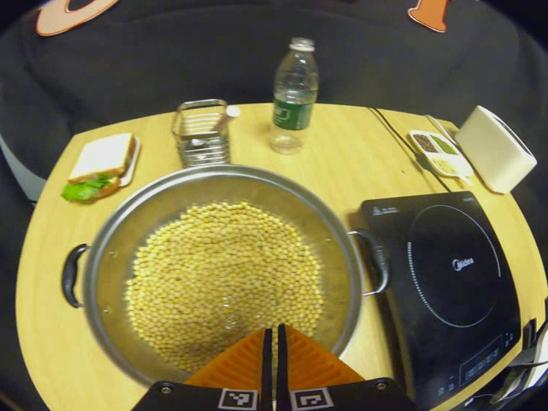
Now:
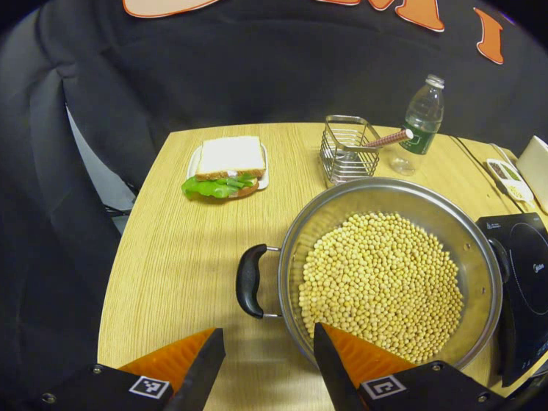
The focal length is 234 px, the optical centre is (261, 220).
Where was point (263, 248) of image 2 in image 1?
[84, 247]
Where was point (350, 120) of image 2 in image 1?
[205, 104]
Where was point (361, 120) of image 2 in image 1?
[218, 102]
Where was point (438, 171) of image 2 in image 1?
[336, 147]
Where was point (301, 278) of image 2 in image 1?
[131, 273]
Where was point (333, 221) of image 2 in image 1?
[167, 215]
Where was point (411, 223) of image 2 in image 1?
[263, 211]
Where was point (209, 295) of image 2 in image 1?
hidden
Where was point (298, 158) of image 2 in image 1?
[169, 149]
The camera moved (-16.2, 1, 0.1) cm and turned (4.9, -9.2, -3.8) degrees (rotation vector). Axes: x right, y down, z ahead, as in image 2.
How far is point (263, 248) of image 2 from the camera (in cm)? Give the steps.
Same point in image 1: (84, 247)
Lens distortion: too large to triangulate
Depth: about 22.9 cm
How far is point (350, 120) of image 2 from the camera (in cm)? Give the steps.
Same point in image 1: (205, 104)
Lens distortion: too large to triangulate
Depth: about 33.5 cm
